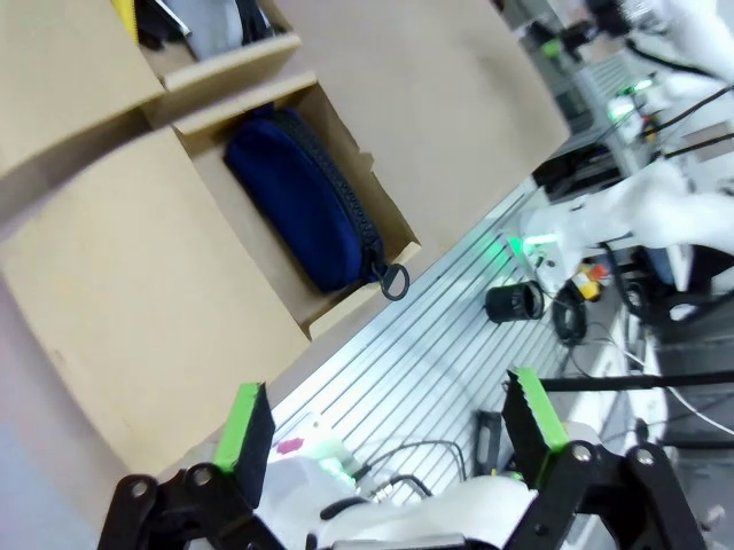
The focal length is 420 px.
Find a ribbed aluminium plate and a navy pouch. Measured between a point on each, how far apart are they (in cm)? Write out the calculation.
Ribbed aluminium plate: pixel (411, 378), depth ~ 73.0 cm
Navy pouch: pixel (276, 157), depth ~ 42.1 cm
Offset in the image plane ~ 35.2 cm
Depth offset = 73.0 - 42.1 = 30.9 cm
Straight-line distance = sqrt(offset in the image plane**2 + depth offset**2) = sqrt(35.2**2 + 30.9**2) = 46.8 cm
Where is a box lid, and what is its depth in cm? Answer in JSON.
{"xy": [151, 312], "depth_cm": 31.0}
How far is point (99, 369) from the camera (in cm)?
28.0
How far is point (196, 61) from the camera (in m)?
0.437
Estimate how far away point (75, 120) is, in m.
0.273
